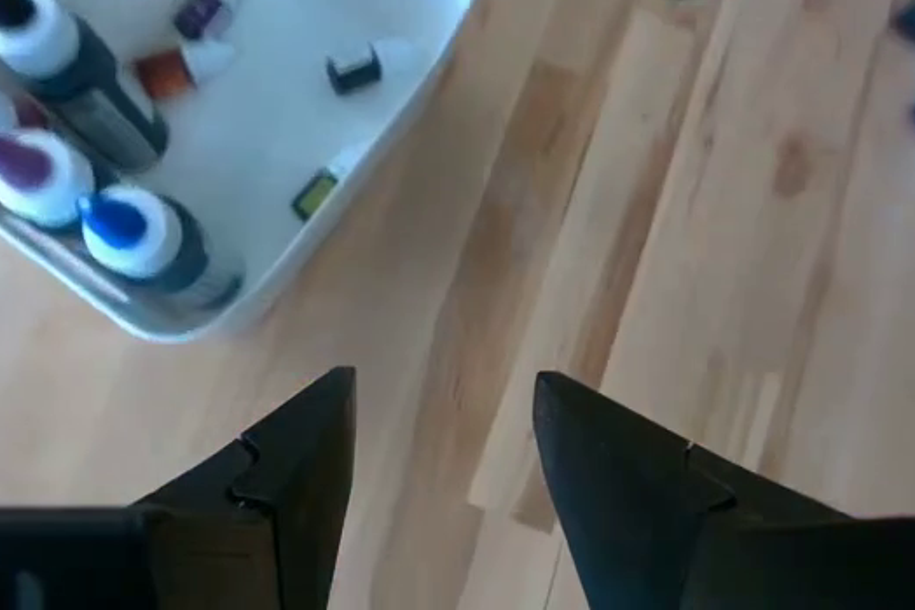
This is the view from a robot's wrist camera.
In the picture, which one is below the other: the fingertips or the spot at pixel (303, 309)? The fingertips appear below the spot at pixel (303, 309) in the picture.
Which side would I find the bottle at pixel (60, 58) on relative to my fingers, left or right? Looks like left.
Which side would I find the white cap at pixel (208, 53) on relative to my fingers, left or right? Looks like left.
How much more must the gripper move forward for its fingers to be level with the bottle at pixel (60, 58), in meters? About 0.12 meters, forward only.
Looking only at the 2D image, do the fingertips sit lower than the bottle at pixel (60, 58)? Yes.
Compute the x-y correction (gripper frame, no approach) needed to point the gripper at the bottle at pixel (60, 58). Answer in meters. In gripper coordinates, pointing the fingers straight at the bottle at pixel (60, 58) calls for a shift of 0.13 meters to the left and 0.07 meters up.
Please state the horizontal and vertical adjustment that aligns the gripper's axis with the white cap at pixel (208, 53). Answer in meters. Move 0.11 meters to the left and 0.08 meters up.
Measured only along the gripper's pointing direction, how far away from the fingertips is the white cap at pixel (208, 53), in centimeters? Still 22 centimeters.
